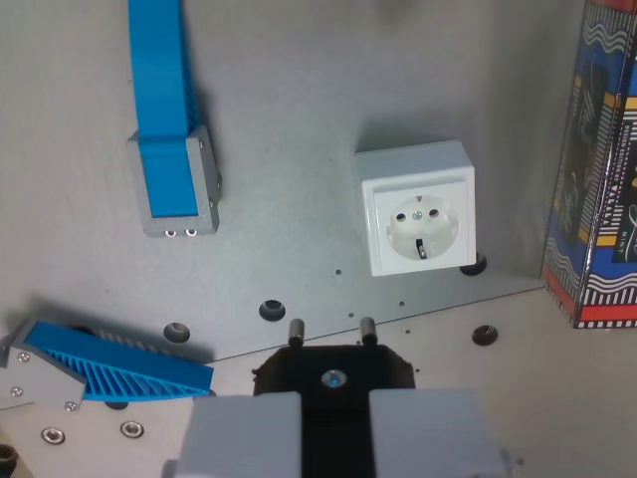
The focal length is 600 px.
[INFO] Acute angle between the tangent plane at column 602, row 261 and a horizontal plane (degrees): 5
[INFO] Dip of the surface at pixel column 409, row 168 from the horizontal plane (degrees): 89
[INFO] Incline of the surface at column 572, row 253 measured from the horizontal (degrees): 89
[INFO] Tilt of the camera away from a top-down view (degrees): 27
